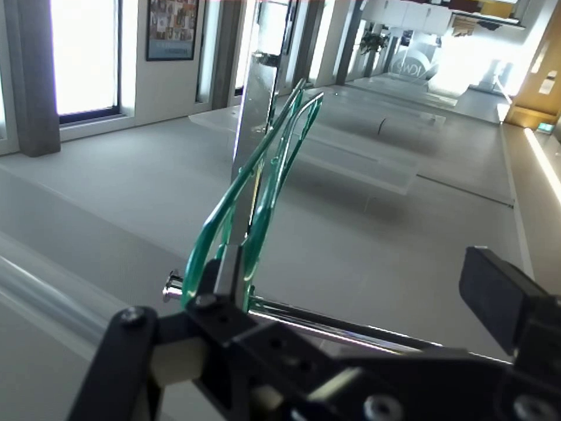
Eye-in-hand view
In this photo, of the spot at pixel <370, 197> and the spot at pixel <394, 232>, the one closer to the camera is the spot at pixel <394, 232>.
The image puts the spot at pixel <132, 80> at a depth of 4.52 m.
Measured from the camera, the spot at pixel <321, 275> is 2.77 m away.
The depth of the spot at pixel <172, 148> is 4.41 m.
